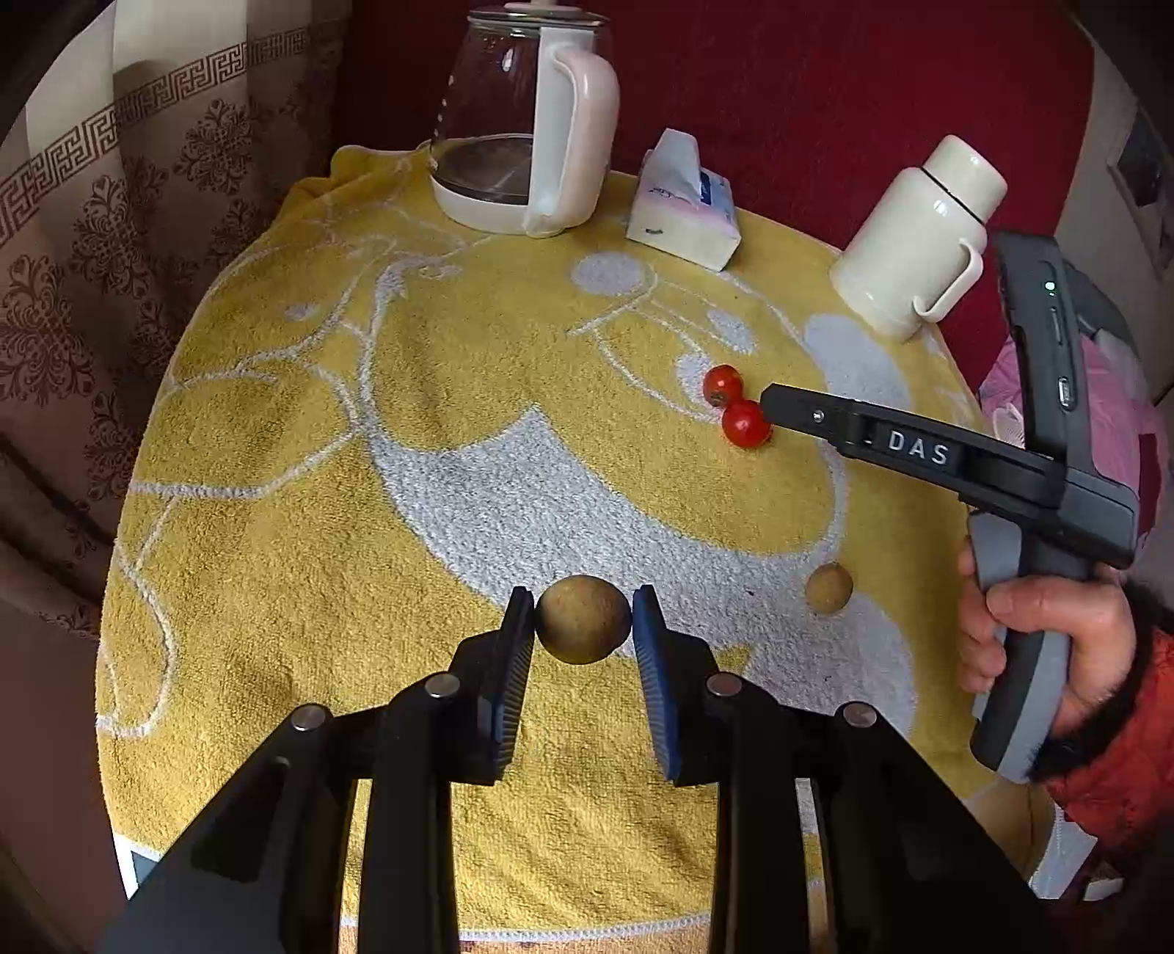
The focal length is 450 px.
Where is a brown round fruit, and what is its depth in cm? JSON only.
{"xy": [584, 621], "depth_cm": 11.3}
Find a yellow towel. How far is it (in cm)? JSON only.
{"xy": [309, 573], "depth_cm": 17.1}
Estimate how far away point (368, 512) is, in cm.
19.3
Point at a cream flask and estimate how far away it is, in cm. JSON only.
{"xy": [918, 235], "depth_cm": 29.6}
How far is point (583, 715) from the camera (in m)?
0.174
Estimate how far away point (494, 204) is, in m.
0.289
